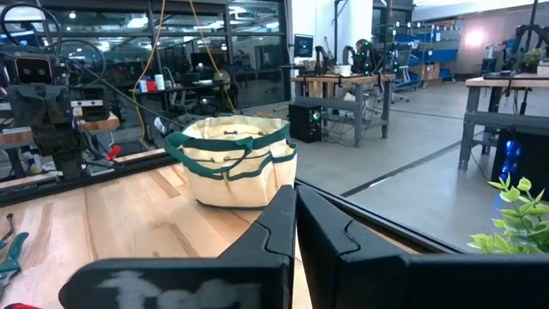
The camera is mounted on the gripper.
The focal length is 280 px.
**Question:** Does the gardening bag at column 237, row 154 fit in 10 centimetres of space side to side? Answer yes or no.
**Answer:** no

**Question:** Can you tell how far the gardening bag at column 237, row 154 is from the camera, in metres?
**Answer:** About 0.433 metres from the camera.

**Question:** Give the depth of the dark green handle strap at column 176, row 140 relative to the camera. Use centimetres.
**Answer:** 46.3 centimetres.

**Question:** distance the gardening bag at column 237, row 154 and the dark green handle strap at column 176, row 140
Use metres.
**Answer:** roughly 0.112 metres

